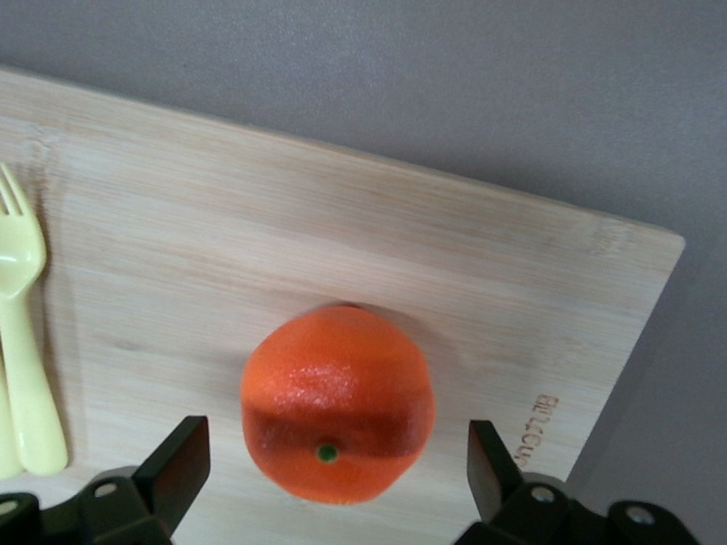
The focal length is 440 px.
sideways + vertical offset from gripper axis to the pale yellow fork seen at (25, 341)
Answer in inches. Left 5.7 in, up 1.2 in
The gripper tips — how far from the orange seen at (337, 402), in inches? Approximately 1.0 in
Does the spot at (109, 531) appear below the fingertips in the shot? Yes
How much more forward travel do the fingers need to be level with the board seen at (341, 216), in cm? Approximately 2.2 cm
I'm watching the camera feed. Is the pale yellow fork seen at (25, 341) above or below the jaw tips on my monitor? Above
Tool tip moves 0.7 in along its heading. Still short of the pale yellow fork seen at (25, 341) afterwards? Yes
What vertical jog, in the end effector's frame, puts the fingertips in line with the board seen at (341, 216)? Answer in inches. Up 3.4 in
